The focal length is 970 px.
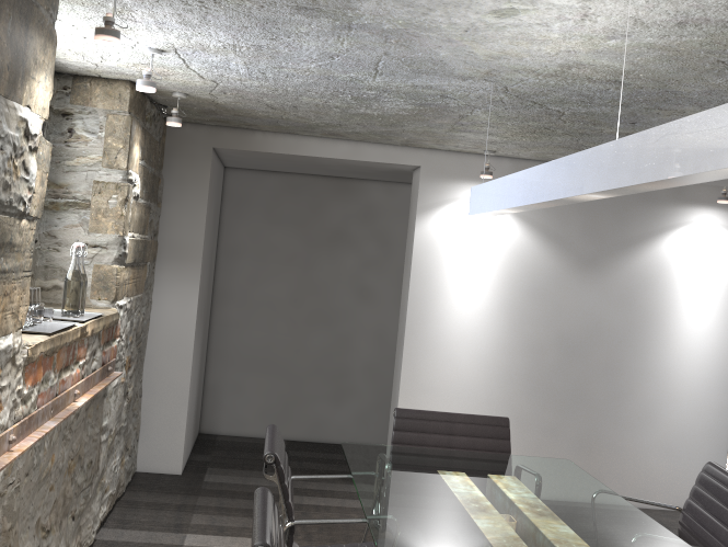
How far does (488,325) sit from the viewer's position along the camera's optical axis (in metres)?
6.13

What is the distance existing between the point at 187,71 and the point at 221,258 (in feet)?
10.6

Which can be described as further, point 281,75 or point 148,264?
point 148,264

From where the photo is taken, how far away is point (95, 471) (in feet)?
14.4

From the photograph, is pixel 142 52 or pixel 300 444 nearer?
pixel 142 52

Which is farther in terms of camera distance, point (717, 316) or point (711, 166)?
point (717, 316)

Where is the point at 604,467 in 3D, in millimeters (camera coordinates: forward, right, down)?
(6216, 1541, 1240)

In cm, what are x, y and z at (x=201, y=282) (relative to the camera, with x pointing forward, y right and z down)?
(614, -102, 5)

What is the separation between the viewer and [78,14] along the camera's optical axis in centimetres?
329

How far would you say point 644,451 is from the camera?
624 cm

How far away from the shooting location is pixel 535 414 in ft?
20.2

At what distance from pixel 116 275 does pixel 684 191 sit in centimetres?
366

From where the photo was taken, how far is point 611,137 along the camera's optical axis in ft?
16.0

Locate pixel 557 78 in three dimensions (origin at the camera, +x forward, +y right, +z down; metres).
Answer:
(3.56, 0.71, -0.72)

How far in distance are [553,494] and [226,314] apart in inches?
176

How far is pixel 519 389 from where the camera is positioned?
242 inches

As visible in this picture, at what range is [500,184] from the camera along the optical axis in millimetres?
3280

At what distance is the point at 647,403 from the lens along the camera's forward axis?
6233mm

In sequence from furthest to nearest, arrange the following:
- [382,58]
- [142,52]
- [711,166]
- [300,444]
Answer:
[300,444], [142,52], [382,58], [711,166]

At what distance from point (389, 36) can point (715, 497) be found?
6.05 ft

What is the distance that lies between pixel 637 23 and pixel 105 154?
8.83 ft

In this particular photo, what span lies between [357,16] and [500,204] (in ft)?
2.59

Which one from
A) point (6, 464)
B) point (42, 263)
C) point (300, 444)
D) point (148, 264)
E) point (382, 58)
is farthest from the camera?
point (300, 444)
